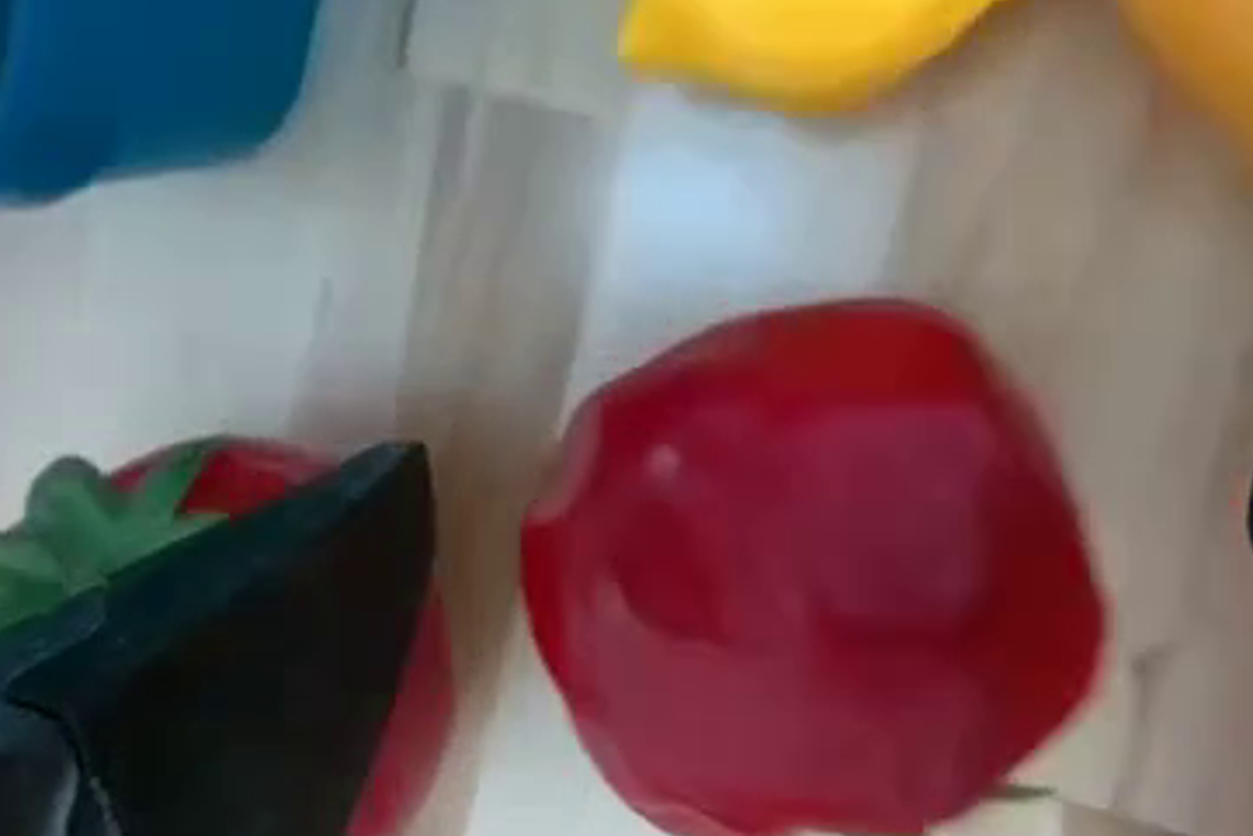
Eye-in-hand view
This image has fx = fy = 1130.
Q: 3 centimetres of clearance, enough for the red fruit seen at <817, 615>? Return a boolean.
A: false
